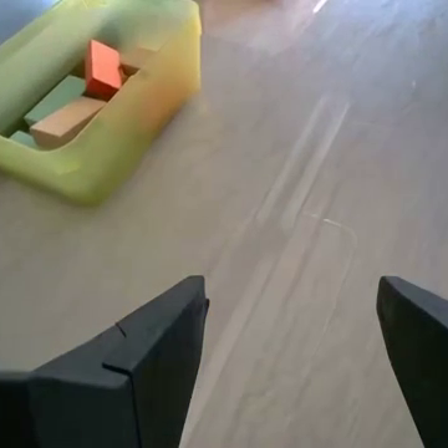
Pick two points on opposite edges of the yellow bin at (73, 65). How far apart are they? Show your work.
Actual size ~ 14.0 cm
Edge pixels: (31, 23), (150, 142)
Size in the image = sqrt((150 - 31)**2 + (142 - 23)**2) = 168 px
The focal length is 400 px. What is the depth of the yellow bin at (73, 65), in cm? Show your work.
Depth = focal length * actual size / size in the image = 400 * 14.0 / 168 = 33.3 cm
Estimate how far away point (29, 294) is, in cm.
26.8
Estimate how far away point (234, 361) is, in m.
0.24
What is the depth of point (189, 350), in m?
0.09
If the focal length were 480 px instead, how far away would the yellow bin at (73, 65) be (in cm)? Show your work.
Depth = focal length * actual size / size in the image = 480 * 14.0 / 168 = 40.0 cm
